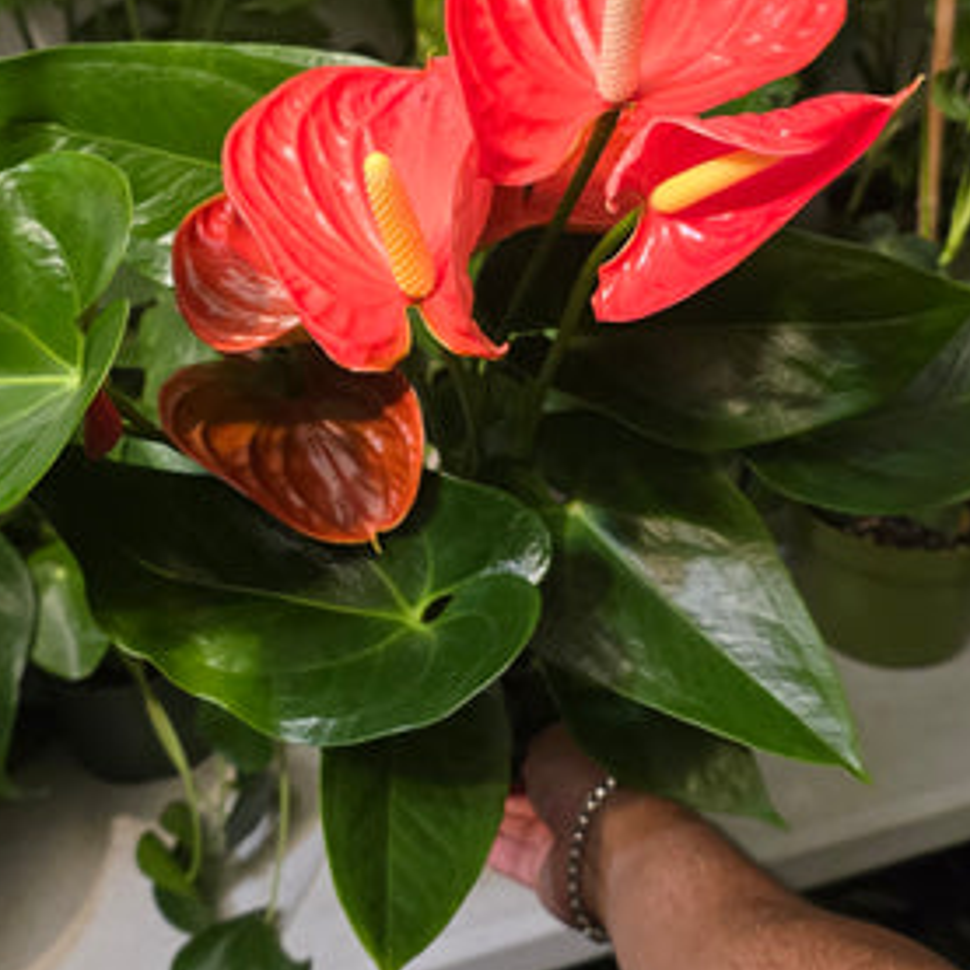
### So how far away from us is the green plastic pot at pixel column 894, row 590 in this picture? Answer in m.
~0.883 m

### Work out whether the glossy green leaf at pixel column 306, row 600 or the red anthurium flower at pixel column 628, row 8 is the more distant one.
the glossy green leaf

